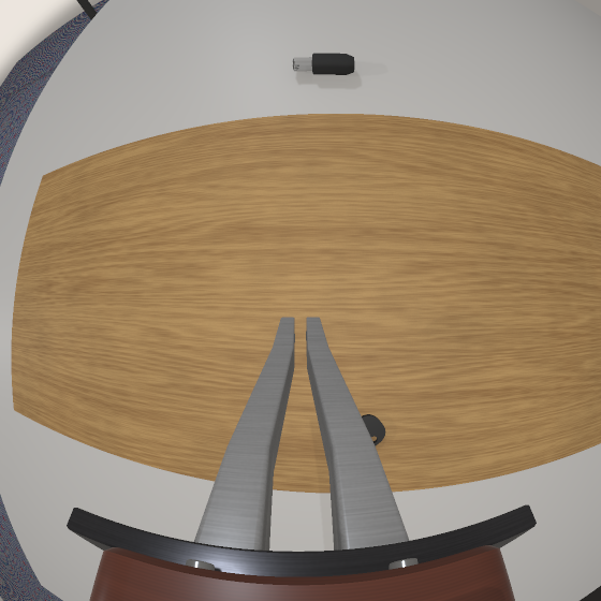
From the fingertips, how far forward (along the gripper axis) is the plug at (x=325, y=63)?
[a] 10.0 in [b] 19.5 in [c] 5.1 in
c
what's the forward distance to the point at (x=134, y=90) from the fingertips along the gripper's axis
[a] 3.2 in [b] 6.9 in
b
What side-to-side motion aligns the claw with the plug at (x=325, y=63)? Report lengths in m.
0.019 m right
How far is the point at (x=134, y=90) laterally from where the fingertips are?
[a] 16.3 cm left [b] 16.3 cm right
a
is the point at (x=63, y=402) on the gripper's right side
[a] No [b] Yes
a
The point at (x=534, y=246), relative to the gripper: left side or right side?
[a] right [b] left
a
